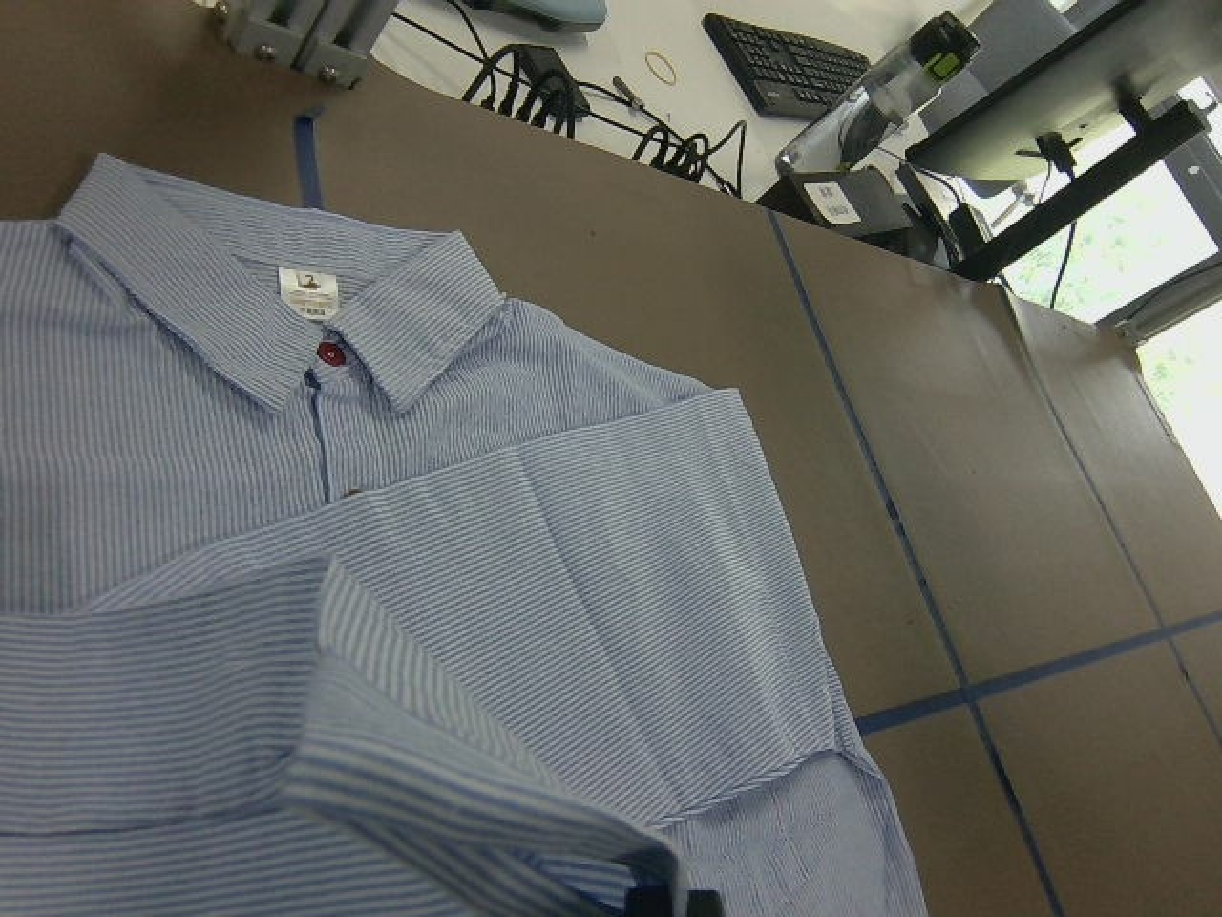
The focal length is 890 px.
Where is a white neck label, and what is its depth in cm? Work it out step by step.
Location: (308, 287)
Opposite edges: (279, 292), (338, 298)
Apparent size = √((338 − 279)² + (298 − 292)²) = 59 px
Physical size ≈ 2.5 cm
Distance = focal length × physical size ÷ apparent size = 890 × 2.5 ÷ 59 = 37.7 cm
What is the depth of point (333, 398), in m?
0.371
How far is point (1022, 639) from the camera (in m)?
0.661
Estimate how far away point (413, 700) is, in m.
0.199
